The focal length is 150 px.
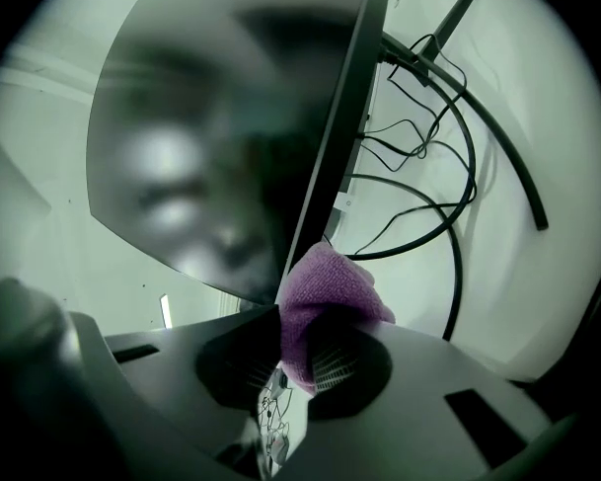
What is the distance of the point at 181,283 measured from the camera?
11.156ft

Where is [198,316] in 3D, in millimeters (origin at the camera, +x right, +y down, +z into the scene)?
(-3361, 2592, 4111)

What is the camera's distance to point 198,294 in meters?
3.860

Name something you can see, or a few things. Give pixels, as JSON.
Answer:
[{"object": "cloth", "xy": [326, 302]}]

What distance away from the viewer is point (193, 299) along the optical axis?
3.904m

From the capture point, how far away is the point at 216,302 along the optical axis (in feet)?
12.976

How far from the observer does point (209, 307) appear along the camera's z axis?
13.133 ft

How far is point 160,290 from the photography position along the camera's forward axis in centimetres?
267.5

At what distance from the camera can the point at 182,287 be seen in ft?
11.389

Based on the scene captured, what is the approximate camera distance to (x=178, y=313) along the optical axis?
3491 millimetres
